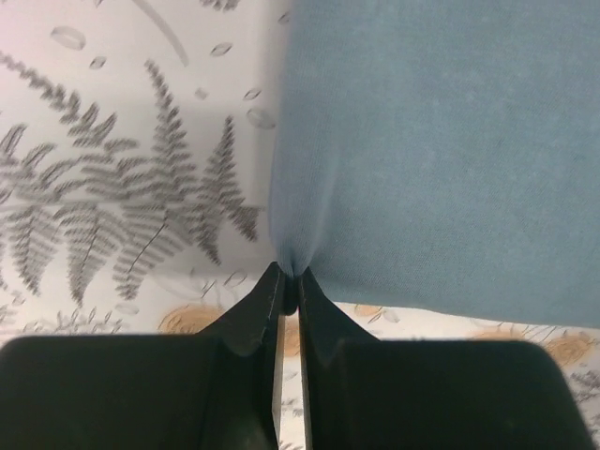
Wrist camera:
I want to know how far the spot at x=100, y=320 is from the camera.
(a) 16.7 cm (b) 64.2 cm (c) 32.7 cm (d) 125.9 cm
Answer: a
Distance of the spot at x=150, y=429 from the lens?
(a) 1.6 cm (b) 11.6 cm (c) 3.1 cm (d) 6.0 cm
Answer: c
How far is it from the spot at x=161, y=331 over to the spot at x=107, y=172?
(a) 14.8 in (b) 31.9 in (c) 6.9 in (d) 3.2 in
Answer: d
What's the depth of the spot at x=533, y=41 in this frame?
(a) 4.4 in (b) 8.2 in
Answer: a
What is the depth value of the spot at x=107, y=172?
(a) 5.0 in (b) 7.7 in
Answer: a
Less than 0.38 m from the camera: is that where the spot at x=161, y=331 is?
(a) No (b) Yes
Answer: b
